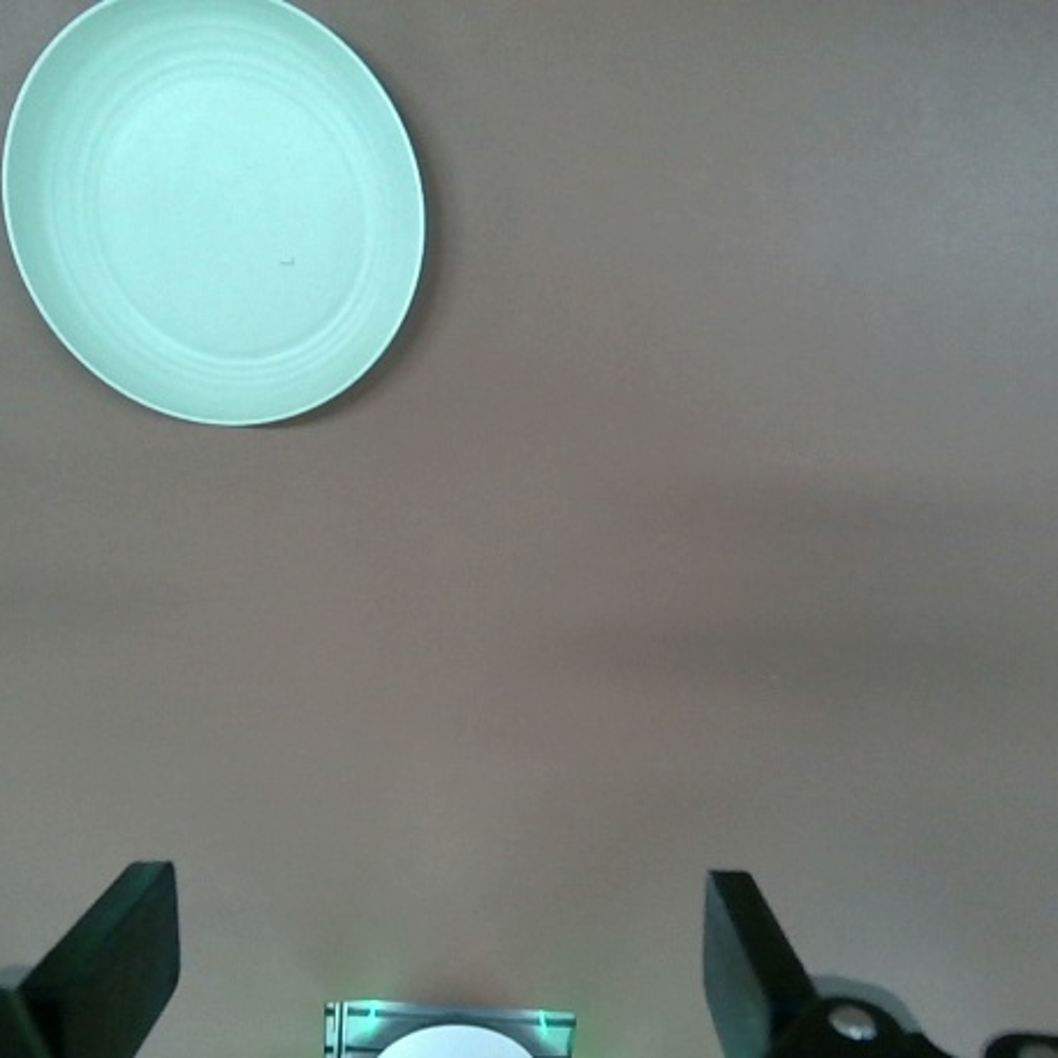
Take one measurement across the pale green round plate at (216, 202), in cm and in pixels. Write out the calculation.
Physical size ≈ 22.5 cm
Opposite edges: (5, 212), (422, 212)
Size in pixels = 422 − 5 = 417 px
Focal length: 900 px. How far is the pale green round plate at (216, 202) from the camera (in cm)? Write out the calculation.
Distance from the camera = focal length × physical size ÷ size in pixels = 900 × 22.5 ÷ 417 = 48.6 cm
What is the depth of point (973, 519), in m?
0.578
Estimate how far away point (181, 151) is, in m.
0.493
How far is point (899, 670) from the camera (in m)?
0.612
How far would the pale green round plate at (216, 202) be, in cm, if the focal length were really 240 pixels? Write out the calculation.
Distance from the camera = focal length × physical size ÷ size in pixels = 240 × 22.5 ÷ 417 = 12.9 cm
